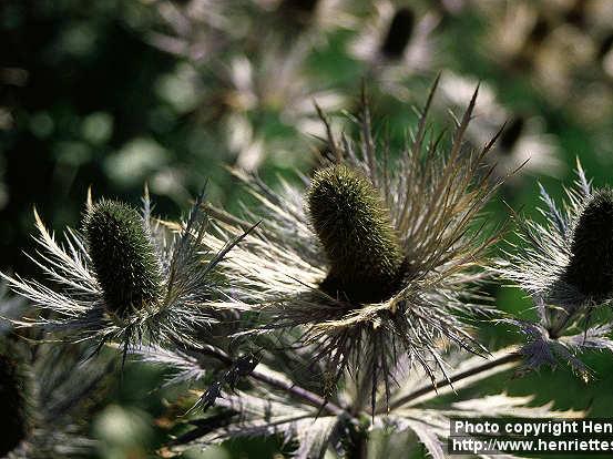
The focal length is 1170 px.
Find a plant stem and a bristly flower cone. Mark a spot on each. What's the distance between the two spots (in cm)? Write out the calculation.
Plant stem: pixel (267, 379), depth ~ 30.6 cm
Bristly flower cone: pixel (355, 236), depth ~ 30.5 cm
Difference in the image plane ~ 4.4 cm
Depth difference = 30.6 - 30.5 = 0.1 cm
Total distance = sqrt(difference in the image plane**2 + depth difference**2) = sqrt(4.4**2 + 0.1**2) = 4.4 cm
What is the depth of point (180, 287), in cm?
29.2
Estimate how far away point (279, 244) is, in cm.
33.1
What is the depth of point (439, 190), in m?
0.312
